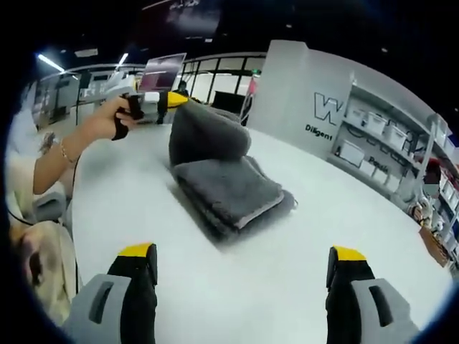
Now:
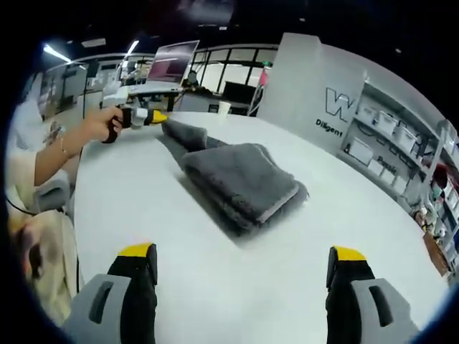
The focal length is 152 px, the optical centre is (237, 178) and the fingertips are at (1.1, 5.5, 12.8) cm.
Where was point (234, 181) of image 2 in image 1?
[218, 190]
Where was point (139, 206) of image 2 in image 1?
[135, 214]
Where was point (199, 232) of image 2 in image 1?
[185, 237]
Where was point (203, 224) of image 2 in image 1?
[189, 230]
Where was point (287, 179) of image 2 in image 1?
[273, 188]
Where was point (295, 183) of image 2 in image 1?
[280, 192]
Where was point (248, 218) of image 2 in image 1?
[226, 224]
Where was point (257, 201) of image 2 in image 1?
[236, 208]
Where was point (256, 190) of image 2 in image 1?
[240, 198]
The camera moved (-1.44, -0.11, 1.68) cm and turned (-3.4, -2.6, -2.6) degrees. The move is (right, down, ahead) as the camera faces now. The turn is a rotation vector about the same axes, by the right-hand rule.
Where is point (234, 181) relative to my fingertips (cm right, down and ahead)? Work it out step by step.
In image 1: (218, 190)
Lens distortion: small
With the camera's turn undone = (218, 190) rotated by (3.4, 2.6, 2.6) degrees = (225, 180)
Parallax in x = 225 − 234 = -9 px, too small to triangulate
Depth ≈ 20.4 cm
Right of the camera = (x − centre x) × depth / focal length = (234 − 237) × 20.4 / 152 = -0.4 cm
Down from the camera = (y − centre y) × depth / focal length = (181 − 178) × 20.4 / 152 = 0.4 cm
Offset = (right, down, depth) − fingertips = (-0.4, 0.4, 20.4) − (1.1, 5.5, 12.8) = (-1.5, -5.1, 7.6) cm
Is that point where the fingertips would close? no
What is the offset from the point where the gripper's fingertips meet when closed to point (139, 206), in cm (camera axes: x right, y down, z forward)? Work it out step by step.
In image 1: (135, 214)
Lens distortion: too large to triangulate
Depth ≈ 17.3 cm
Right of the camera ≈ -13.4 cm
Down from the camera ≈ 3.8 cm
Offset = (right, down, depth) − fingertips = (-13.4, 3.8, 17.3) − (1.1, 5.5, 12.8) = (-14.5, -1.7, 4.5) cm
Is that point where the fingertips would close? no
